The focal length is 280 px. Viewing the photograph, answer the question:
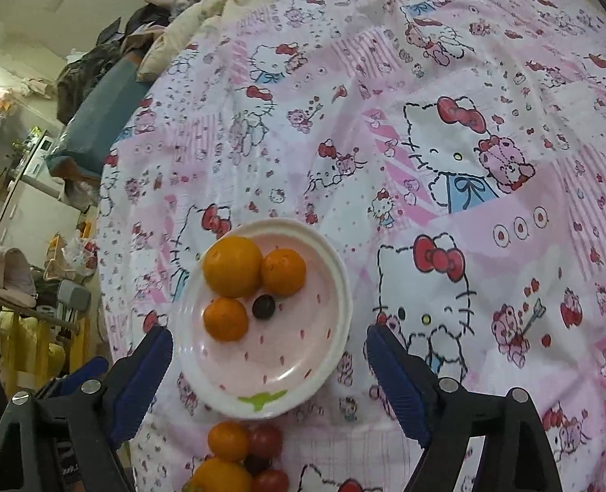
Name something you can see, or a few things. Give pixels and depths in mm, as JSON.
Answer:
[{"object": "cartoon-cat cloth", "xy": [462, 133], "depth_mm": 226}]

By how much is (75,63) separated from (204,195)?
803 millimetres

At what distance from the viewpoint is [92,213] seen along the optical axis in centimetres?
194.2

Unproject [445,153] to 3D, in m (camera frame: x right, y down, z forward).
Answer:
(0.138, -0.087, 0.232)

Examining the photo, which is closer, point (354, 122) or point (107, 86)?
point (354, 122)

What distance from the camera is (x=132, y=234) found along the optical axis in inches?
15.14

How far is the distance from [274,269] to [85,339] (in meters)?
1.435

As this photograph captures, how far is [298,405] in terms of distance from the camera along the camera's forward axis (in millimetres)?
193

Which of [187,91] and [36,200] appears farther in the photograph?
[36,200]

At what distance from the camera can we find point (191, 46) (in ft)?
1.699

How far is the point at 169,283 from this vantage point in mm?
330

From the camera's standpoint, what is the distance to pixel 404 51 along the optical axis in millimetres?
282

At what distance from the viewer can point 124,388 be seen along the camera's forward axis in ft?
0.202

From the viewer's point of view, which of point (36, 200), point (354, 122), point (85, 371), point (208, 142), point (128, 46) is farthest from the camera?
point (36, 200)

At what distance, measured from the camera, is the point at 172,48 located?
0.586 metres

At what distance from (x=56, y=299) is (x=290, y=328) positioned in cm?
227.2

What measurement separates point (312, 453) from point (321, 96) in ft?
1.344

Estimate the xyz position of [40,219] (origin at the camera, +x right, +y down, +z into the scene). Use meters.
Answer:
(-2.213, -0.251, 1.589)
